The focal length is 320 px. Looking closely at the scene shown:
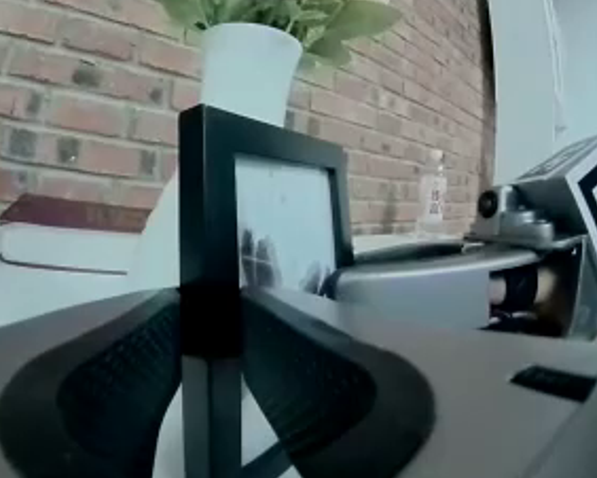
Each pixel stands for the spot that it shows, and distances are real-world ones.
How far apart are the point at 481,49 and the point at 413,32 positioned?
706mm

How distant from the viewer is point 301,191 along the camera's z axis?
0.157 m

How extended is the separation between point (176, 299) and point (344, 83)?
707mm

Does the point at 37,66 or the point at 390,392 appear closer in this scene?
the point at 390,392

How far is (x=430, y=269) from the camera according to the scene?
0.165 meters

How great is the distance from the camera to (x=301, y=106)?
620 millimetres

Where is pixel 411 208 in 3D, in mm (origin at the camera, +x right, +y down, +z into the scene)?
(347, -81, 1007)

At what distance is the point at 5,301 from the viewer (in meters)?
0.192

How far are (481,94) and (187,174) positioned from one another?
161.4 centimetres

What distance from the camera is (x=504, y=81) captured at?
1.238 metres

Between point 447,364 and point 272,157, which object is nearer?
point 447,364

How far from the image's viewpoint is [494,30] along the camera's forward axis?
121.2 centimetres

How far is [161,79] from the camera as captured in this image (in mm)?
415

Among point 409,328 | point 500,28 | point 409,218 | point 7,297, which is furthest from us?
point 500,28

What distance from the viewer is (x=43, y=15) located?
0.267 m

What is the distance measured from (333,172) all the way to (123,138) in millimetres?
371

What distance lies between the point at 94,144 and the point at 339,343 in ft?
1.465

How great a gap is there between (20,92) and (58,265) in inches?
10.04

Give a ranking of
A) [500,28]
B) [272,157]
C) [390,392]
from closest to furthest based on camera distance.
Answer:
[390,392] < [272,157] < [500,28]

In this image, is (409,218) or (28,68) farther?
(409,218)

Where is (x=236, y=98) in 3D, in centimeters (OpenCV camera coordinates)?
(-2.9, -6.8, 14.4)

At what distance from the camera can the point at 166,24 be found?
0.390 meters

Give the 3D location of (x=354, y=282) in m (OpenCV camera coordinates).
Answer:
(0.028, 0.022, 0.173)
